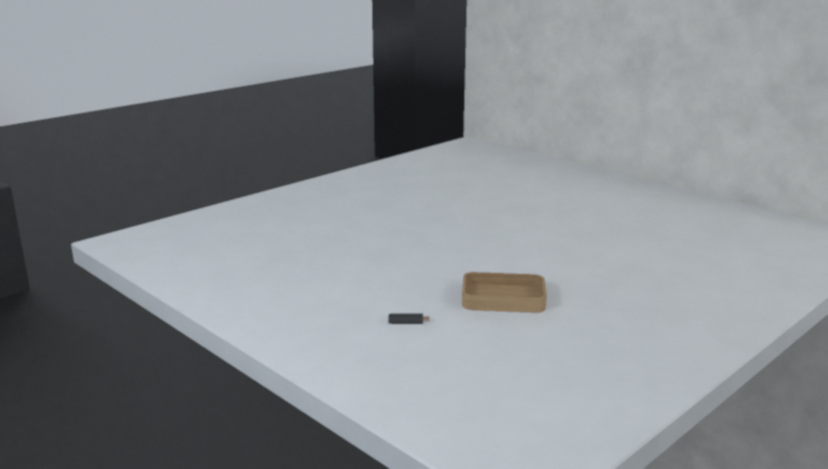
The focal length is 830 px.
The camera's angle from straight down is 68 degrees.
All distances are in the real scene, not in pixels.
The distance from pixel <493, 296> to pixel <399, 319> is 11.0 centimetres.
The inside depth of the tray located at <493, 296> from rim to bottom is 1.4 centimetres.
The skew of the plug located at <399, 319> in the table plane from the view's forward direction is 90 degrees.
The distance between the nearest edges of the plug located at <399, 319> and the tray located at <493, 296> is 4.9 centimetres.
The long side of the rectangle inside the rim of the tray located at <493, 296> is 8.9 centimetres.
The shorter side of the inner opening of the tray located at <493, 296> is 6.1 centimetres.
